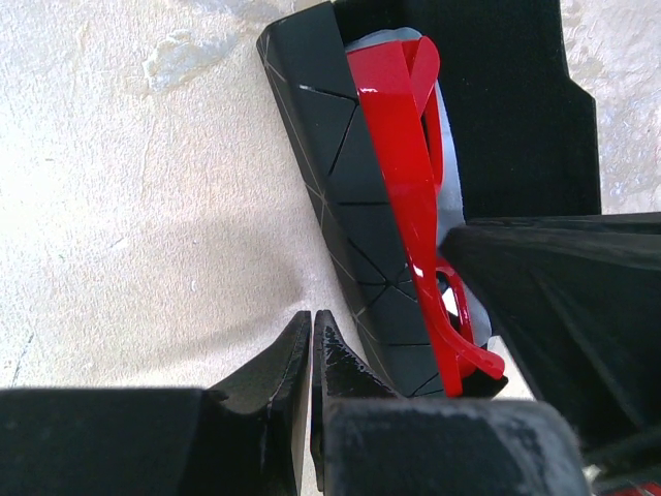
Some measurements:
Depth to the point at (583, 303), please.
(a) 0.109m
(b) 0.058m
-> a
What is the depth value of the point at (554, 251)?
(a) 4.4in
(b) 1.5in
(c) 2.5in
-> a
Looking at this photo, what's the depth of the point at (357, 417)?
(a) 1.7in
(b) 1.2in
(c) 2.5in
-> b
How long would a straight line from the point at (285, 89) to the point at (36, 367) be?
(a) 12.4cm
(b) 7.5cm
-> a
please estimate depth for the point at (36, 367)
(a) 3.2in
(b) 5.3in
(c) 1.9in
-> b
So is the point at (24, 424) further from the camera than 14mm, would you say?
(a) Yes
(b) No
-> a
